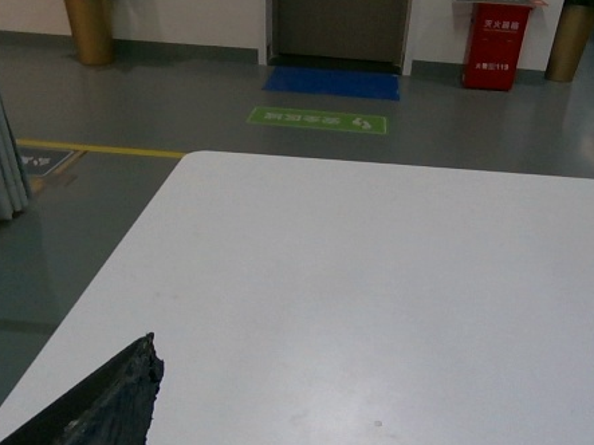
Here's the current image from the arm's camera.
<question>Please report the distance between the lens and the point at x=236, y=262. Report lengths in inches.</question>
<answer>19.9 in from the camera.</answer>
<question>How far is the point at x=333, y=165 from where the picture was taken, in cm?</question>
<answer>70.3 cm from the camera.</answer>
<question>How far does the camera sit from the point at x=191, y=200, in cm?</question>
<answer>61.5 cm from the camera.</answer>
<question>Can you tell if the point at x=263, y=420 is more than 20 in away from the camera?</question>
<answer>No</answer>
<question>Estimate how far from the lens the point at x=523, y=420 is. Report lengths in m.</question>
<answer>It's about 0.334 m away.</answer>
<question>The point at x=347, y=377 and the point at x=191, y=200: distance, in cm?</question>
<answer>Roughly 32.0 cm.</answer>
